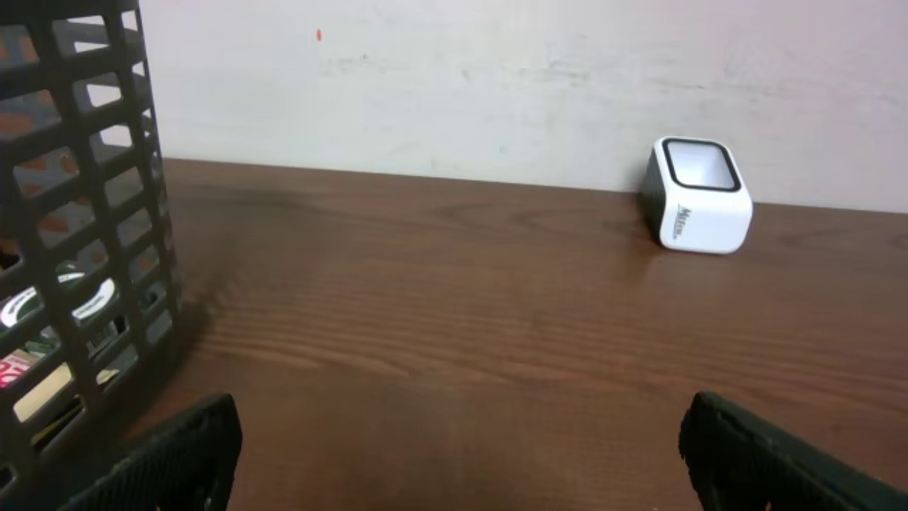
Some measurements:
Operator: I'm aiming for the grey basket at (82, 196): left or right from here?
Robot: Left, I think.
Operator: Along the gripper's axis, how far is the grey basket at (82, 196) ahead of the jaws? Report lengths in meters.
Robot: 0.12 m in the pointing direction.
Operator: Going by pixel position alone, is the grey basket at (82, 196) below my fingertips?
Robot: No.
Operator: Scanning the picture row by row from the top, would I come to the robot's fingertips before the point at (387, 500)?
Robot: Yes.
